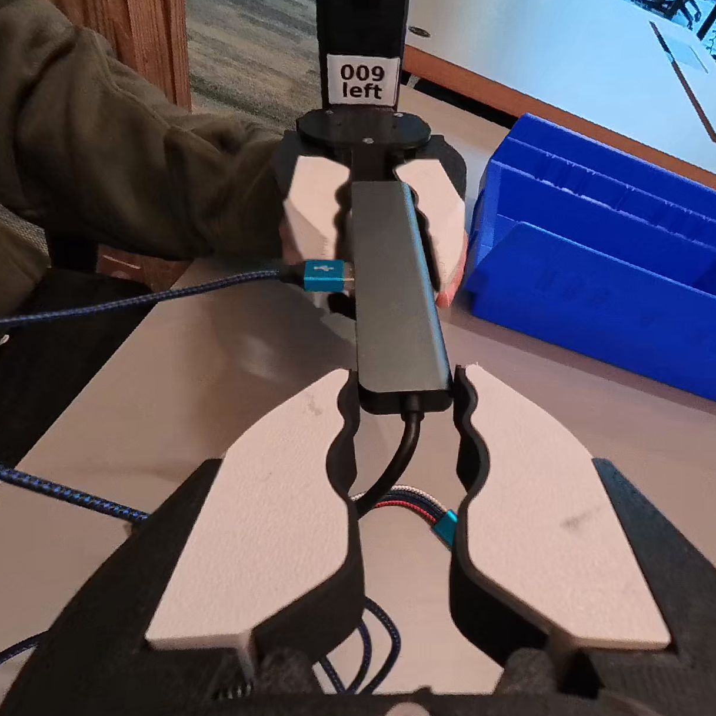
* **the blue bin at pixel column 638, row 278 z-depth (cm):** 34
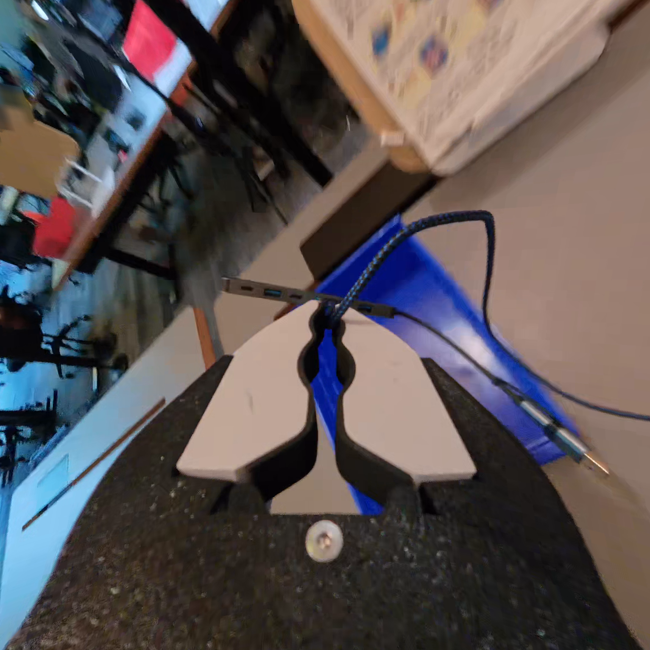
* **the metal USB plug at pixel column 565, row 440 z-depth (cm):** 25
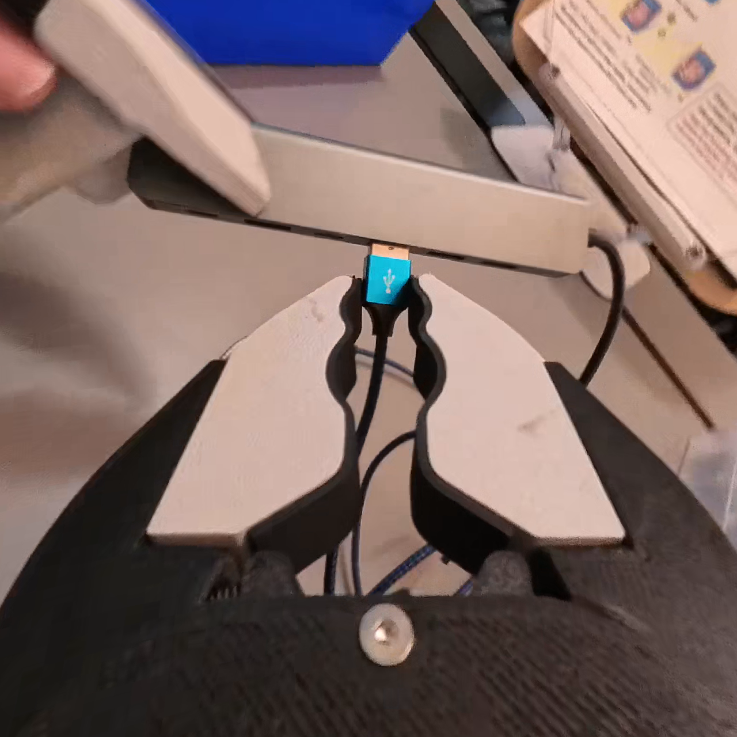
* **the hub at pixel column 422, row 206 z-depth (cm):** 13
